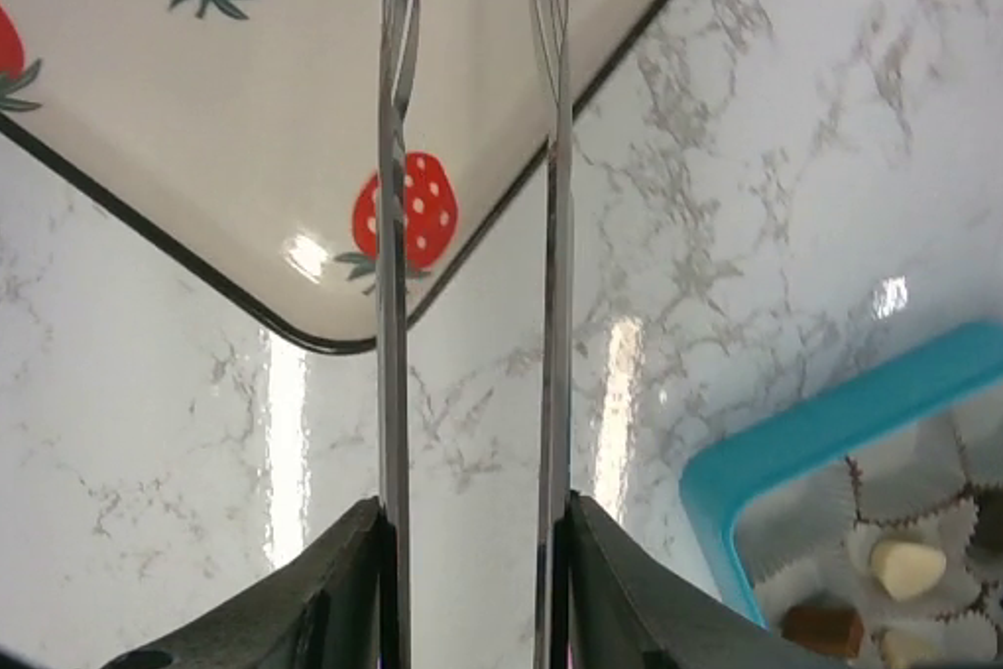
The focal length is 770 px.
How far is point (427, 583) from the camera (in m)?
0.390
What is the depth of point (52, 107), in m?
0.313
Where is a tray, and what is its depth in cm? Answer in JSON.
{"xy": [191, 81], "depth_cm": 31.7}
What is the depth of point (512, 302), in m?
0.357
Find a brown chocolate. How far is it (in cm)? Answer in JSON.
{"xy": [1002, 506], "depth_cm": 38.7}
